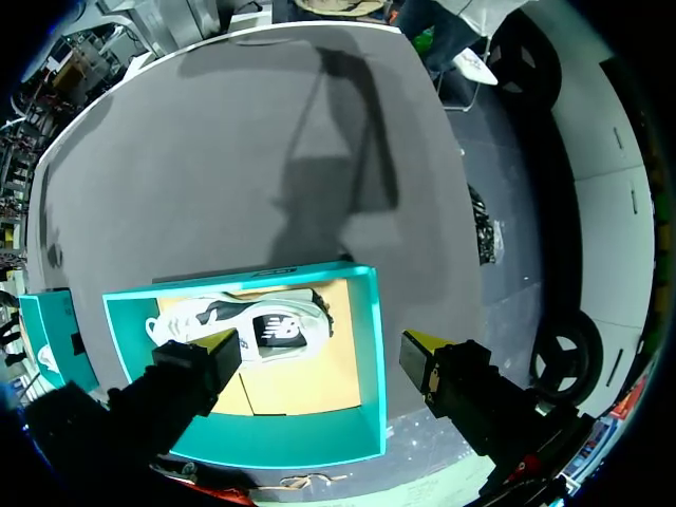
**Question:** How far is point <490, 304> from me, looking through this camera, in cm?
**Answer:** 125.1 centimeters.

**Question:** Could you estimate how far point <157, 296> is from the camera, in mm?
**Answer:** 198 millimeters.

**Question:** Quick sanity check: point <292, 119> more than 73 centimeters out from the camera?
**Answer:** No.

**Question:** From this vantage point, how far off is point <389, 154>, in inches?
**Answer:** 14.6 inches.

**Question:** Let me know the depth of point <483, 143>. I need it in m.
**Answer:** 1.258 meters.

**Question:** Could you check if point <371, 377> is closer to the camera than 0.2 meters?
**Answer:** No.

